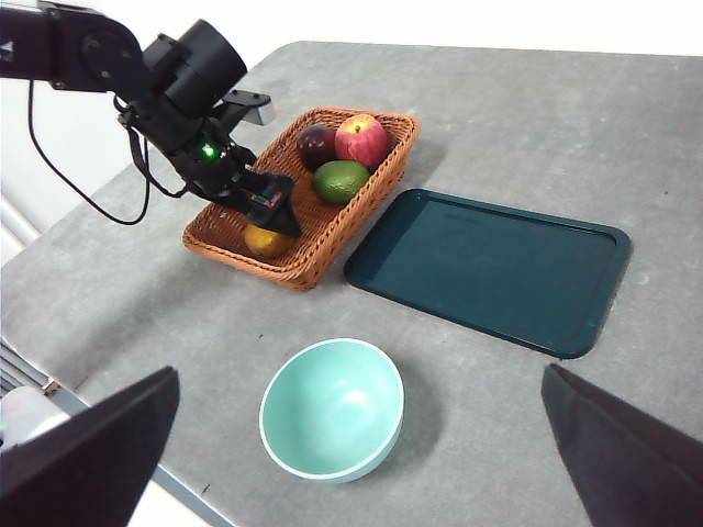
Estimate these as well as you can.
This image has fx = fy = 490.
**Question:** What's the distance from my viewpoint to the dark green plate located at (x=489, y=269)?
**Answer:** About 51.5 centimeters from the camera.

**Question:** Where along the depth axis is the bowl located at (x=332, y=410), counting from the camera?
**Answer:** Somewhere near 44.6 centimeters.

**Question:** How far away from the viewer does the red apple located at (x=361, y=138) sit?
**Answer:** Close to 60.9 centimeters.

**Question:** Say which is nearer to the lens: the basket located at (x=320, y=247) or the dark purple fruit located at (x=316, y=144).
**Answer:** The basket is closer to the camera.

